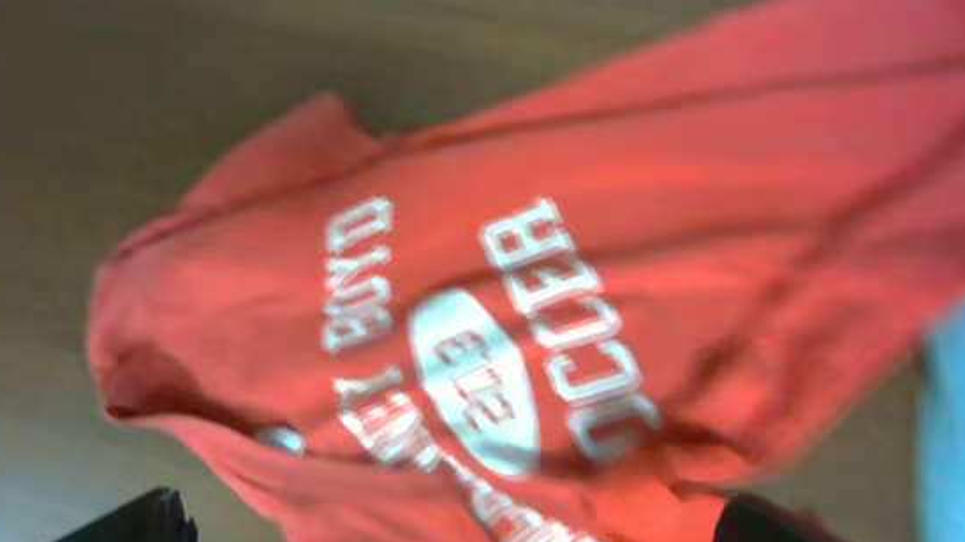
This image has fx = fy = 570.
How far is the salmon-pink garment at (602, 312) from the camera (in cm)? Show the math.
Actual size ≈ 55.2 cm
Edge pixels: (92, 316), (942, 311)
Size in the image = √((942 − 92)² + (316 − 311)²) = 850 px
Distance from the camera = focal length × actual size / size in the image = 570 × 55.2 / 850 = 37.0 cm
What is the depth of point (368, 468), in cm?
35.3
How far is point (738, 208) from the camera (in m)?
0.376
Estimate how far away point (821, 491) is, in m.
0.333
